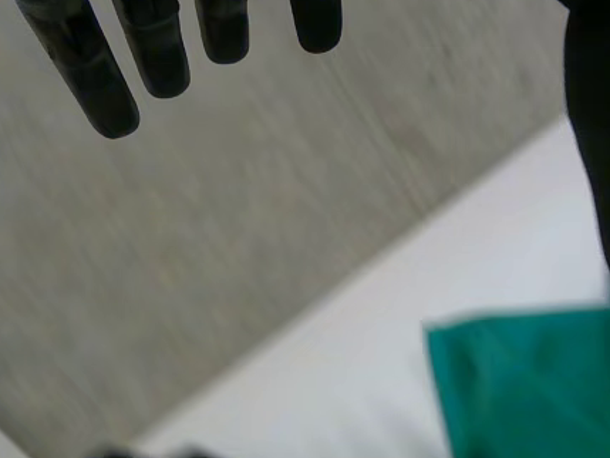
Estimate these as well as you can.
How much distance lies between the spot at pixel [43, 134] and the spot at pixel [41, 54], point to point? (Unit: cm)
8.3 cm or so.
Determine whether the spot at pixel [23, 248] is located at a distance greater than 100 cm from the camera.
nope
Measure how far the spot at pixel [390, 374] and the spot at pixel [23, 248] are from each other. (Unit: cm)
Around 43.4 cm.
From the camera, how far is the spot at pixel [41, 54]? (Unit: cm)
61.4 cm or so.
